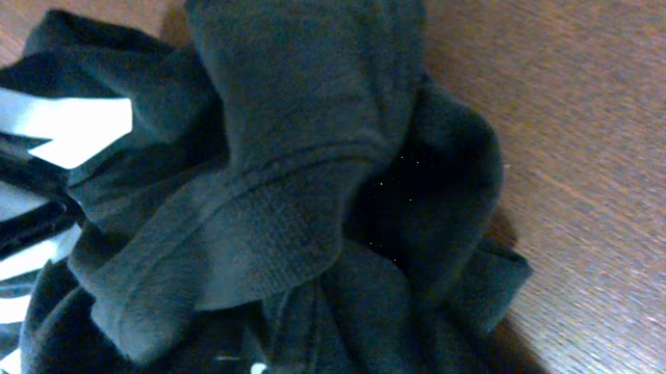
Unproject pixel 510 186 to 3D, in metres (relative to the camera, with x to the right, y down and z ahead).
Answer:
(0.061, 0.000, 0.114)

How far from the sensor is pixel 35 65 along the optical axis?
118mm

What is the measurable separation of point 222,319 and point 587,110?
12.1cm

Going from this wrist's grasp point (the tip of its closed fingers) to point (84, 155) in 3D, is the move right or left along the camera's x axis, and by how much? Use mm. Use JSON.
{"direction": "left", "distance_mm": 94}

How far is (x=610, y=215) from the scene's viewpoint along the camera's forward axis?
0.104 m

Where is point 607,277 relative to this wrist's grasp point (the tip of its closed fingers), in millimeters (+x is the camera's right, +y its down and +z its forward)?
(88, -6, 11)

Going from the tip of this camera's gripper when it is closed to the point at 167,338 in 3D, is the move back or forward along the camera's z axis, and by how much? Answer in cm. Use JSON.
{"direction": "back", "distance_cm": 1.8}

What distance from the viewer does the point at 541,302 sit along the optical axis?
4.44 inches

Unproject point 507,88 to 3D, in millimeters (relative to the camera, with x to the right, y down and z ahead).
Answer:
(59, -33, 112)

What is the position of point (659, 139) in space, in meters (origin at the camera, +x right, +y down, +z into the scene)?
(0.097, -0.014, 0.099)

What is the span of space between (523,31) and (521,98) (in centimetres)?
2.1

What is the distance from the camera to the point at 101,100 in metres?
0.119

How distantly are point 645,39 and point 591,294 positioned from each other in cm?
7.9

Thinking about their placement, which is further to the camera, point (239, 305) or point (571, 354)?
point (571, 354)

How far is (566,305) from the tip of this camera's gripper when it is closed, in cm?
8.0

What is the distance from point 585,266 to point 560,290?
0.011 m

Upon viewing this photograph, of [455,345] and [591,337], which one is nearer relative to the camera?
[455,345]

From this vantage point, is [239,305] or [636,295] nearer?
[239,305]

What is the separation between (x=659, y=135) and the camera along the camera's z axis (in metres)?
0.099

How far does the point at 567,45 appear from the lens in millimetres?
105

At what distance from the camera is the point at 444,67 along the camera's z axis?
119 millimetres

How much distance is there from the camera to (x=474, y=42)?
0.376 ft

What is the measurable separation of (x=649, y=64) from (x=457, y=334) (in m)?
0.099

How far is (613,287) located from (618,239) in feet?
0.050

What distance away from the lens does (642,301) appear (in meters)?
0.103
